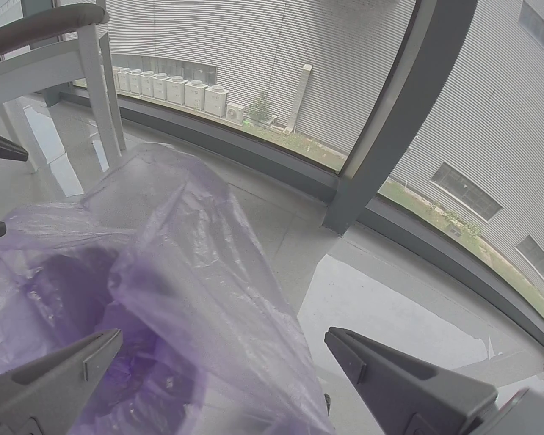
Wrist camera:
camera range to the point at (x=284, y=186): 64.9 cm
which farther the point at (x=25, y=142) vs the point at (x=316, y=325): the point at (x=25, y=142)
the point at (x=341, y=115) depth value: 54.8 cm
the point at (x=313, y=322) depth from viewpoint: 42.2 cm
